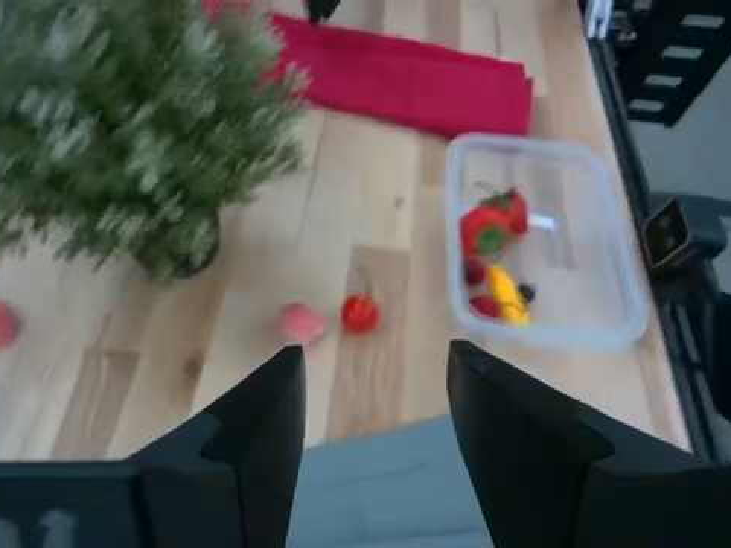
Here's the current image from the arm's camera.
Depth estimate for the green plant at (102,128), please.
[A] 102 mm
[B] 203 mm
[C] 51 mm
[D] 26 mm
B
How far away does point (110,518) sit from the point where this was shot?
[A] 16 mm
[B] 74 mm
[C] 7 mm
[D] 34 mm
D
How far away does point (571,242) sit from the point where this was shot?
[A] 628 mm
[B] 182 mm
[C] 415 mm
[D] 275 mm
C
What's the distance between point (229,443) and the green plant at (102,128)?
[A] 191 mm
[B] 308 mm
A
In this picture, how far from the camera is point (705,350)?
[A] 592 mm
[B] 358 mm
B
